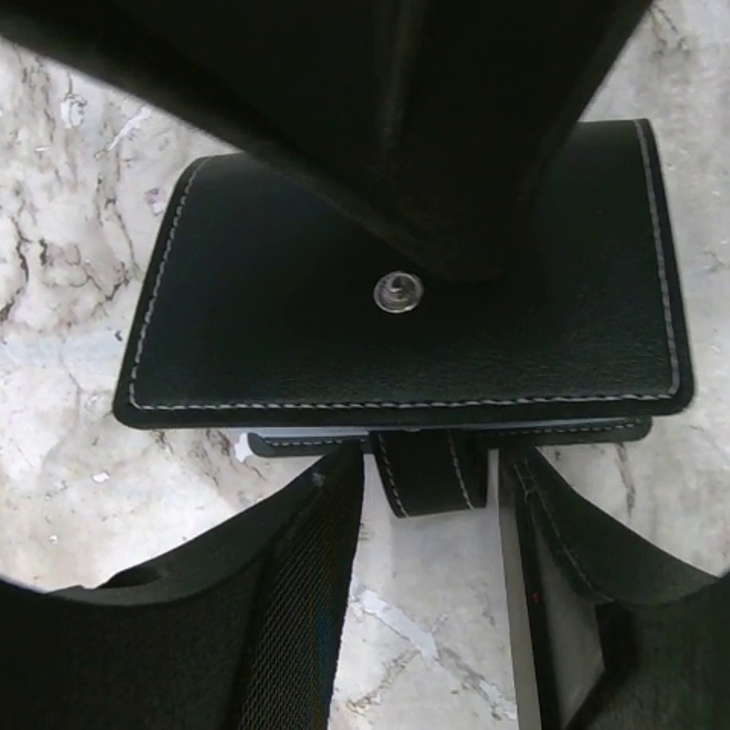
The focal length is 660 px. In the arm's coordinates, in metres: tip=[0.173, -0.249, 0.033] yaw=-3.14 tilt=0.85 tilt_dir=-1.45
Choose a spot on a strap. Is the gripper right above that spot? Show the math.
Strap: pixel (429, 473)
Spot straight below the gripper: (430, 455)
Offset right in the picture ~ -0.001 m
Offset up in the picture ~ -0.005 m
Picture right, in the arm's axes = (cos(yaw), sin(yaw)) = (cos(-3.14), sin(-3.14)) = (-1.000, -0.002)
Picture up, in the arm's axes = (-sin(yaw), cos(yaw)) = (0.002, -1.000)
Move = offset right * picture right + offset up * picture up = -0.001 * (-1.000, -0.002) + (-0.005) * (0.002, -1.000) = (0.001, 0.005) m
New position = tip + move = (0.173, -0.249) + (0.001, 0.005) = (0.174, -0.244) m
Distance to move = sqrt(0.001**2 + 0.005**2) = 0.005 m
Lined up (within 0.02 m)? 0.005 < 0.02, so yes
